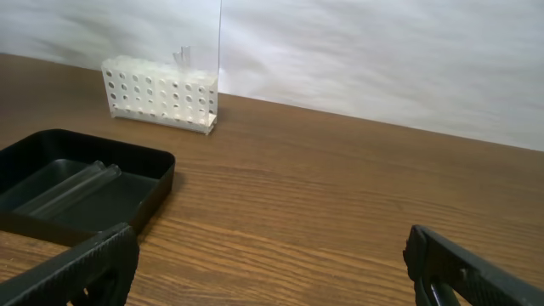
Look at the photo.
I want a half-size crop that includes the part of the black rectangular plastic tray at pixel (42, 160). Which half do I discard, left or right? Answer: right
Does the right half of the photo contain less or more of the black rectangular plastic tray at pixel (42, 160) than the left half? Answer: less
